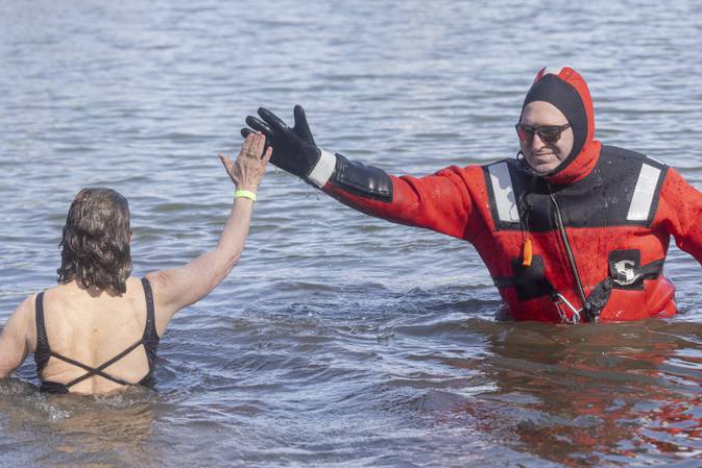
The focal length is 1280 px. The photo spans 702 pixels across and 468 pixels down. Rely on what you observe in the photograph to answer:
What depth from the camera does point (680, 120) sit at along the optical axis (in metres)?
13.4

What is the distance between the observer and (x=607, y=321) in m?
6.75

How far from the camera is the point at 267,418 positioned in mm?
5888

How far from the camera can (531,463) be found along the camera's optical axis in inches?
202

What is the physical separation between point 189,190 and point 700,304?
17.0 feet

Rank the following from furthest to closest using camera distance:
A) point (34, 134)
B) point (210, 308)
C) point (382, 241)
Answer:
point (34, 134)
point (382, 241)
point (210, 308)

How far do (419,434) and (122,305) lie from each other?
142 cm

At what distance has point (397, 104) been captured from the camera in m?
15.2

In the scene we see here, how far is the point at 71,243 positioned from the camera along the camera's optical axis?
5.50 m

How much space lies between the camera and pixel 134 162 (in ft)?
41.2

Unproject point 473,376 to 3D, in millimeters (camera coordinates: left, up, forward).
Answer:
(-609, -713, 6398)

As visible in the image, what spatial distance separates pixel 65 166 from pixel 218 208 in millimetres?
2492

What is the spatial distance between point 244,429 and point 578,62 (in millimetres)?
12287

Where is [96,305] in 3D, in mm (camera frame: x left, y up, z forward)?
(1108, -313, 5593)

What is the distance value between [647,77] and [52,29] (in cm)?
1200

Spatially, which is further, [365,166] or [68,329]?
[365,166]

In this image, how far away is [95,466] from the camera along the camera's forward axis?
17.0 feet

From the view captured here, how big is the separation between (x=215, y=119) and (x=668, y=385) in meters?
9.24

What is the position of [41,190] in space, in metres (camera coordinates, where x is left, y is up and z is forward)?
(2.77, 0.39, 11.48)

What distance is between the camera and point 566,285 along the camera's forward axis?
6.68 metres

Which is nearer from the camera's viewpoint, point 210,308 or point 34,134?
point 210,308

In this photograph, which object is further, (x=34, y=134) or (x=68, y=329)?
(x=34, y=134)

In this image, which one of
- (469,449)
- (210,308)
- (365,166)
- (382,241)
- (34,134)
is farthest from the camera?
(34,134)
